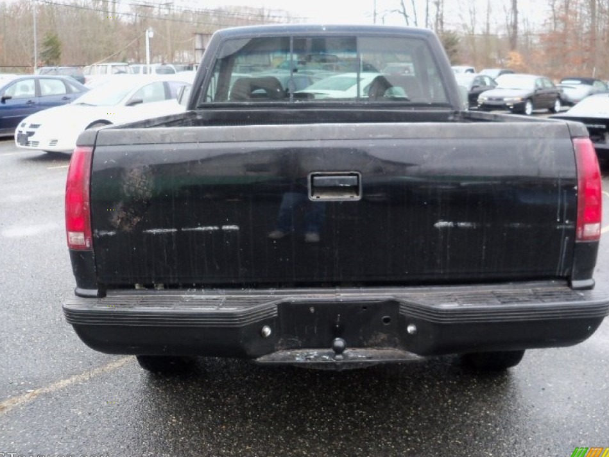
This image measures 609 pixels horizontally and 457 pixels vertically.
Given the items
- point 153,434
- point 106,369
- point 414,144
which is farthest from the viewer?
point 106,369

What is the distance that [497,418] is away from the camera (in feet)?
10.8

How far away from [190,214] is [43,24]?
55.7m

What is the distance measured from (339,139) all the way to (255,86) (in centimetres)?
219

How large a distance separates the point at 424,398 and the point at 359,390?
0.36 meters

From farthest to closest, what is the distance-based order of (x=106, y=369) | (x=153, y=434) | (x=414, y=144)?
(x=106, y=369) > (x=153, y=434) > (x=414, y=144)

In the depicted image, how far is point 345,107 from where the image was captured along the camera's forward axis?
447cm

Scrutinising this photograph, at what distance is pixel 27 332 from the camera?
14.7ft

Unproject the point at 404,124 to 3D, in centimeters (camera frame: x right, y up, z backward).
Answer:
(42, 43, -264)

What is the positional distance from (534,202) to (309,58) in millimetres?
2483

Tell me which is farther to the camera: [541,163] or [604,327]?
[604,327]

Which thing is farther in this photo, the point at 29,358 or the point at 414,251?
the point at 29,358

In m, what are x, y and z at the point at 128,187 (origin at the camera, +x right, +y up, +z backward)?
(-0.74, 0.17, -2.67)

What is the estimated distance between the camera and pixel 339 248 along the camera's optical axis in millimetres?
2692

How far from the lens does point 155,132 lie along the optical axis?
2.68 meters

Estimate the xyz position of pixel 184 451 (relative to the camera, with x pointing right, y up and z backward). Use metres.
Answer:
(-0.57, -1.06, -3.01)

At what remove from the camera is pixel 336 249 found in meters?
2.69

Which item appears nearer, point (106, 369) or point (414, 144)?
point (414, 144)

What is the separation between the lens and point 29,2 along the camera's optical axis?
50266 mm

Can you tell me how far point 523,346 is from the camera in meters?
2.74

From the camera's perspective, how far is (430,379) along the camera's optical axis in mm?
3743

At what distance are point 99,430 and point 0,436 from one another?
48 centimetres

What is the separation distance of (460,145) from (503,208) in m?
0.32
